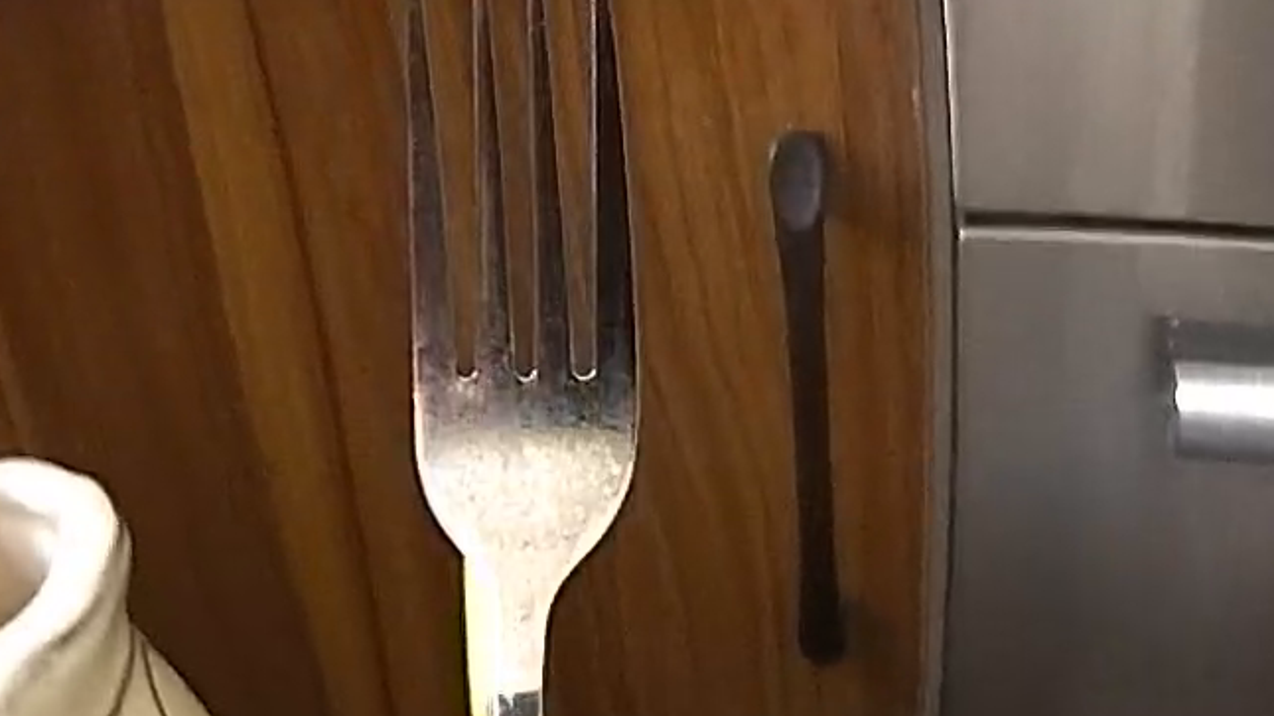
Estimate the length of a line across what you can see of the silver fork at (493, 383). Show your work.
True size ≈ 2.5 cm
Edge pixels: (412, 387), (635, 378)
Apparent size = √((635 − 412)² + (387 − 378)²) = 223 px
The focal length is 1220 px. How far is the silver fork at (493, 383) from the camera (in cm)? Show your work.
Depth = focal length × true size ÷ apparent size = 1220 × 2.5 ÷ 223 = 13.7 cm
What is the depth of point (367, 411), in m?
0.381
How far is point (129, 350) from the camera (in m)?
0.403
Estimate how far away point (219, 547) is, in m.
0.434
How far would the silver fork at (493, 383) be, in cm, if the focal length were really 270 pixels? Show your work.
Depth = focal length × true size ÷ apparent size = 270 × 2.5 ÷ 223 = 3.0 cm
